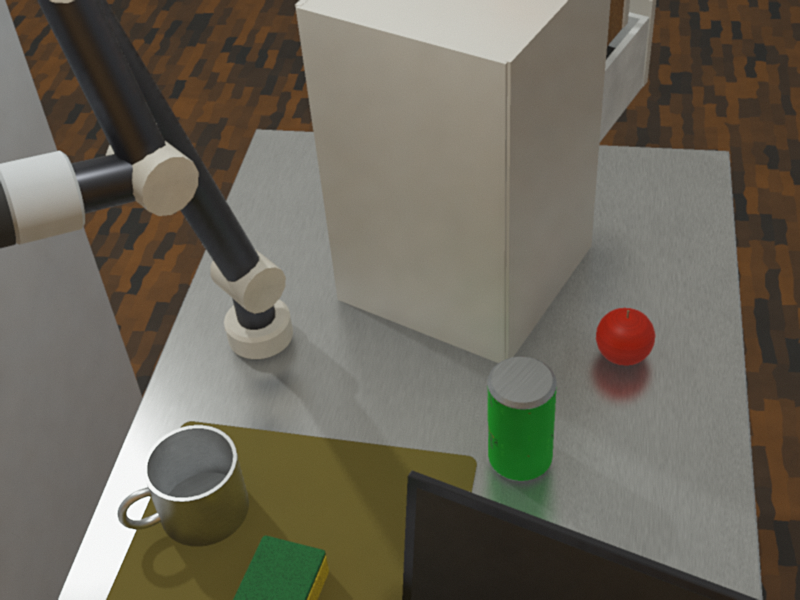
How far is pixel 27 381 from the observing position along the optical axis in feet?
5.43

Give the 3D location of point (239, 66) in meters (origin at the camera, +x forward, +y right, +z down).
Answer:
(2.975, -0.429, -0.623)

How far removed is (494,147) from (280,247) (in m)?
0.45

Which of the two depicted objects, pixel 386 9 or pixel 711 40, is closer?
pixel 386 9

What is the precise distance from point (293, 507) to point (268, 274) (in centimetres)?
25.2

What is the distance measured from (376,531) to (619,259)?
18.73 inches

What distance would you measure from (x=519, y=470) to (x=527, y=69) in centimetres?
39.2

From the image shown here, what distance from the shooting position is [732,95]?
2.74 metres

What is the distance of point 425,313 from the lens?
125.7 cm

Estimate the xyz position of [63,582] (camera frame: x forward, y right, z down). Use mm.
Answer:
(1822, -550, 462)

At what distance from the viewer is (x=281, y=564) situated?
3.390ft

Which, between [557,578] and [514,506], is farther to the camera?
[514,506]

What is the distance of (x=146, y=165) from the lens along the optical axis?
954 millimetres

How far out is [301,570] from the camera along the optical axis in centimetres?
102.7

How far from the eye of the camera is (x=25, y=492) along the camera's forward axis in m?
1.67

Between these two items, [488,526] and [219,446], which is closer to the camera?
[488,526]

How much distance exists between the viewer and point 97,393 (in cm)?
190.2
